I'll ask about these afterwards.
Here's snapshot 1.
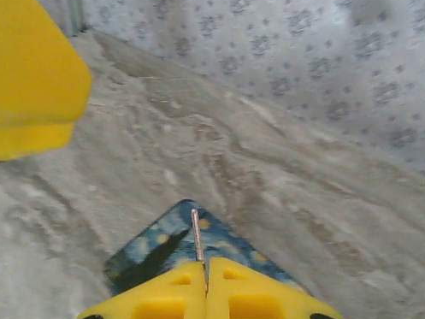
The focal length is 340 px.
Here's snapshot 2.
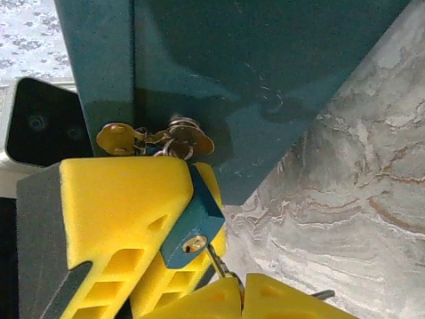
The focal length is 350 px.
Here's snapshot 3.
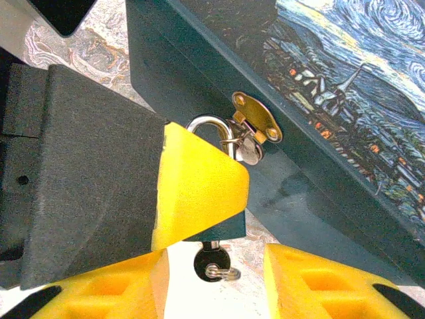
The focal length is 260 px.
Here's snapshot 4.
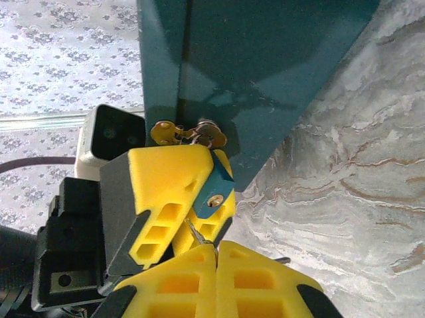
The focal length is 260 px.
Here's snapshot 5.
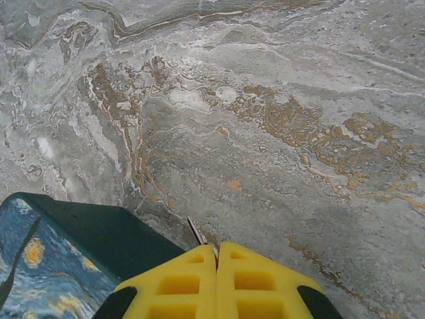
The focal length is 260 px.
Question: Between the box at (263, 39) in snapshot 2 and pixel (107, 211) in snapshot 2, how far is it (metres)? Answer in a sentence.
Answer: It's about 0.063 meters.

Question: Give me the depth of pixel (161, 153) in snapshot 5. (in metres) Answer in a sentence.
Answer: It's roughly 0.196 meters from the lens.

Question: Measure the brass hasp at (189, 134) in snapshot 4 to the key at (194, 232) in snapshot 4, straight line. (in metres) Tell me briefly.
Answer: Straight line: 0.051 meters.

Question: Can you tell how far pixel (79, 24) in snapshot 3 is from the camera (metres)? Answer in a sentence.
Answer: I'd estimate 0.114 meters.

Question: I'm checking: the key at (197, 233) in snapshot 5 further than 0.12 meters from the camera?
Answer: yes

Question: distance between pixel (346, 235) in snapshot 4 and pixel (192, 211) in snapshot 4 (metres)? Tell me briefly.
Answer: Approximately 0.093 meters.

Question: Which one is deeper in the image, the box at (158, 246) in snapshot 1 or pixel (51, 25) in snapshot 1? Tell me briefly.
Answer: The box at (158, 246) in snapshot 1.

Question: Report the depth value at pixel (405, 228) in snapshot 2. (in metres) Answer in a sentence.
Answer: I'd say 0.118 meters.

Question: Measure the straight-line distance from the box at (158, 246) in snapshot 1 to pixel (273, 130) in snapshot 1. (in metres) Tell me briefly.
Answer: Looks like 0.347 meters.

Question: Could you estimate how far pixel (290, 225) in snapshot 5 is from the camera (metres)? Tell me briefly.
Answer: Roughly 0.150 meters.

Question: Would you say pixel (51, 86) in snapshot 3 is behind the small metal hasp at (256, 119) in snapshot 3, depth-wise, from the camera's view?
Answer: no

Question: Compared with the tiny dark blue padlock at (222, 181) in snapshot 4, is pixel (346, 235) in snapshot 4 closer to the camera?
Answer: no

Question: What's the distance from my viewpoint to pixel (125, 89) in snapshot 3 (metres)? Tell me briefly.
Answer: 0.212 meters, roughly.

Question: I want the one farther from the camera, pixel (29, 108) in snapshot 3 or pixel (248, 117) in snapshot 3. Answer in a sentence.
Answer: My answer is pixel (248, 117) in snapshot 3.

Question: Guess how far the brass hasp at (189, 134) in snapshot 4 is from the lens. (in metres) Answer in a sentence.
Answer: It's roughly 0.136 meters from the lens.

